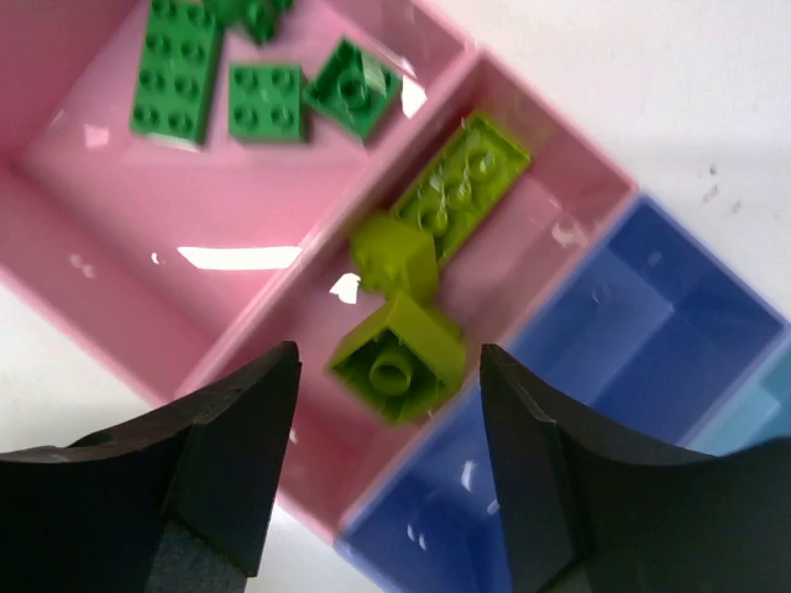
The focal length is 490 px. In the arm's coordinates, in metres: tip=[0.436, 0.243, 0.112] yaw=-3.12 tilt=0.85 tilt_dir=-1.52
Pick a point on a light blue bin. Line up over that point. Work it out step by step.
Light blue bin: at (766, 414)
Going straight down, the gripper lands at: (397, 336)
Error right in the picture ≈ 0.182 m
Error up in the picture ≈ -0.043 m
Picture right, in the arm's axes = (cos(yaw), sin(yaw)) = (cos(-3.12), sin(-3.12)) = (-1.000, -0.022)
Picture up, in the arm's axes = (-sin(yaw), cos(yaw)) = (0.022, -1.000)
Move = error right * picture right + error up * picture up = 0.182 * (-1.000, -0.022) + (-0.043) * (0.022, -1.000) = (-0.183, 0.039) m
New position = tip + move = (0.436, 0.243) + (-0.183, 0.039) = (0.253, 0.282) m
Distance to move = sqrt((-0.183)^2 + 0.039^2) = 0.187 m
Lined up before the move (within 0.02 m)? 0.187 >= 0.02, so no
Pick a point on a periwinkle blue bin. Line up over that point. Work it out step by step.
Periwinkle blue bin: at (618, 347)
Going straight down, the gripper lands at: (397, 336)
Error right in the picture ≈ 0.106 m
Error up in the picture ≈ -0.009 m
Picture right, in the arm's axes = (cos(yaw), sin(yaw)) = (cos(-3.12), sin(-3.12)) = (-1.000, -0.022)
Picture up, in the arm's axes = (-sin(yaw), cos(yaw)) = (0.022, -1.000)
Move = error right * picture right + error up * picture up = 0.106 * (-1.000, -0.022) + (-0.009) * (0.022, -1.000) = (-0.106, 0.007) m
New position = tip + move = (0.436, 0.243) + (-0.106, 0.007) = (0.330, 0.250) m
Distance to move = sqrt((-0.106)^2 + 0.007^2) = 0.106 m
Lined up before the move (within 0.02 m)? 0.106 >= 0.02, so no
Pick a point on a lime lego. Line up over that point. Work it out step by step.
Lime lego: at (398, 358)
Going straight down, the gripper lands at: (397, 336)
Error right in the picture ≈ 0.001 m
Error up in the picture ≈ -0.009 m
Picture right, in the arm's axes = (cos(yaw), sin(yaw)) = (cos(-3.12), sin(-3.12)) = (-1.000, -0.022)
Picture up, in the arm's axes = (-sin(yaw), cos(yaw)) = (0.022, -1.000)
Move = error right * picture right + error up * picture up = 0.001 * (-1.000, -0.022) + (-0.009) * (0.022, -1.000) = (-0.001, 0.009) m
New position = tip + move = (0.436, 0.243) + (-0.001, 0.009) = (0.435, 0.252) m
Distance to move = sqrt((-0.001)^2 + 0.009^2) = 0.009 m
Lined up before the move (within 0.02 m)? 0.009 < 0.02, so yes
